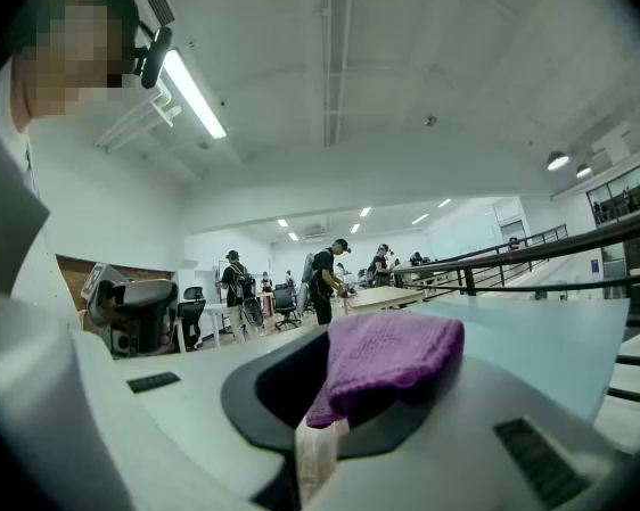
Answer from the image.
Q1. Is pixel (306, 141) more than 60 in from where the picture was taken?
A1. Yes.

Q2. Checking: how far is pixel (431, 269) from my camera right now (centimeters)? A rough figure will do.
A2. 162

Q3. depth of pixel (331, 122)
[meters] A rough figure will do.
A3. 2.30

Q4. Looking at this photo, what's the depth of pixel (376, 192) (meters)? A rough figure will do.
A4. 2.75

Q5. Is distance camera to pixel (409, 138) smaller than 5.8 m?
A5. Yes.

